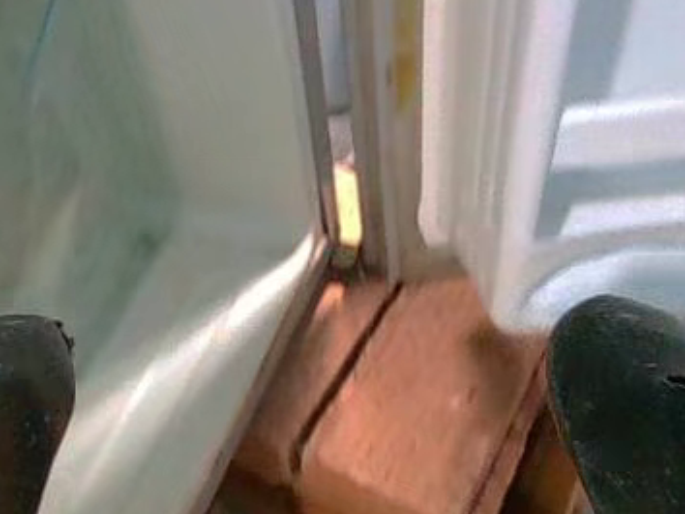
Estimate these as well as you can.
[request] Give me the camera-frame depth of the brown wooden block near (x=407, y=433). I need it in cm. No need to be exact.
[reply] 41
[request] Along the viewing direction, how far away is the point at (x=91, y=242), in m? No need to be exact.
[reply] 0.39
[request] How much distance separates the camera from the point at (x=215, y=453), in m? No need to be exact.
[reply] 0.36
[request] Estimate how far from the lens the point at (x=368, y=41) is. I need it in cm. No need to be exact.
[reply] 34
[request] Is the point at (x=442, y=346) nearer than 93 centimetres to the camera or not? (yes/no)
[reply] yes
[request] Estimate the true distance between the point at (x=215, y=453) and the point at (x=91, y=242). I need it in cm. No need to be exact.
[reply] 12
